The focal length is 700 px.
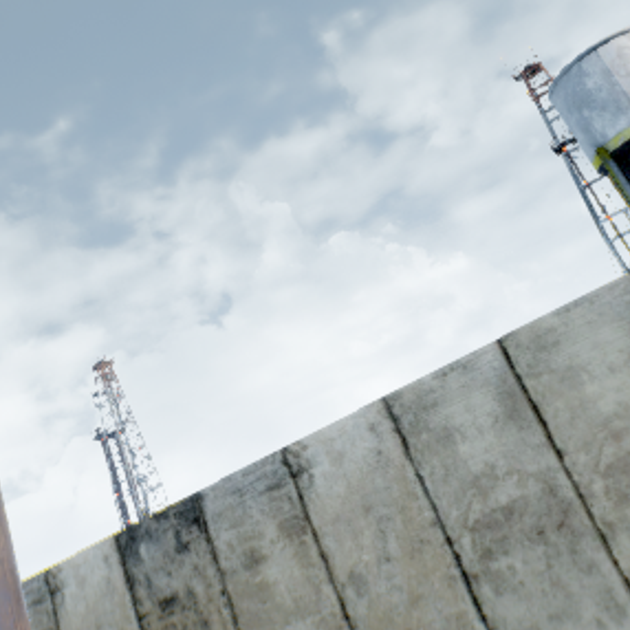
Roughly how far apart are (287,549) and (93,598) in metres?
2.70

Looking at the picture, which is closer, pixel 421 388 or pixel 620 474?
pixel 620 474

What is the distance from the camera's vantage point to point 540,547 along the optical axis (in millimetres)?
6000

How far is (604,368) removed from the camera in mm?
5744

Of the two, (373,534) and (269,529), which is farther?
(269,529)

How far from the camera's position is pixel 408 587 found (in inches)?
258

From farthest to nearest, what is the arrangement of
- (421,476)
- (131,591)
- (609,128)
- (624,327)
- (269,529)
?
1. (609,128)
2. (131,591)
3. (269,529)
4. (421,476)
5. (624,327)

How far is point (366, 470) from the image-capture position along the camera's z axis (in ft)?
22.2

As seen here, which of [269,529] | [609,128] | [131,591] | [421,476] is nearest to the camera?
[421,476]

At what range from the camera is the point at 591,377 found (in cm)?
579

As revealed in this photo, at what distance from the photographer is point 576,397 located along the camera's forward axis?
5.86 m

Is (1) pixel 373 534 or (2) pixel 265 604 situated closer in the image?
(1) pixel 373 534

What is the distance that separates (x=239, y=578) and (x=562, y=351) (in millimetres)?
3906

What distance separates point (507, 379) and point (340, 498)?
1958 mm

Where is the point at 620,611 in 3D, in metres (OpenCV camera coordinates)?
(2.27, 2.14, 5.72)

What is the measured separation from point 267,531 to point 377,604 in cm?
125

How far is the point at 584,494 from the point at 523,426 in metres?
0.66

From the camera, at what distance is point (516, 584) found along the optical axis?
6.10 meters

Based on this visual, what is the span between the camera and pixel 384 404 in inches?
263

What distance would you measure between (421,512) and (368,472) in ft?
1.89

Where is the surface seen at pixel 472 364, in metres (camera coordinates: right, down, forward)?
(1.36, 0.38, 6.27)

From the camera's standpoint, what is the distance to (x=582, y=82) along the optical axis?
2241 cm

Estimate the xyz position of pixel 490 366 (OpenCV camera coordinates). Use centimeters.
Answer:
(149, 39, 619)
